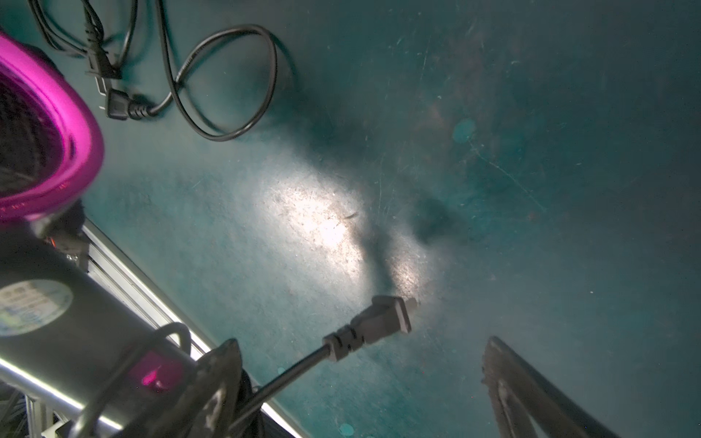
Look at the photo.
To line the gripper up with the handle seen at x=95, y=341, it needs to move 0.096 meters to the left.
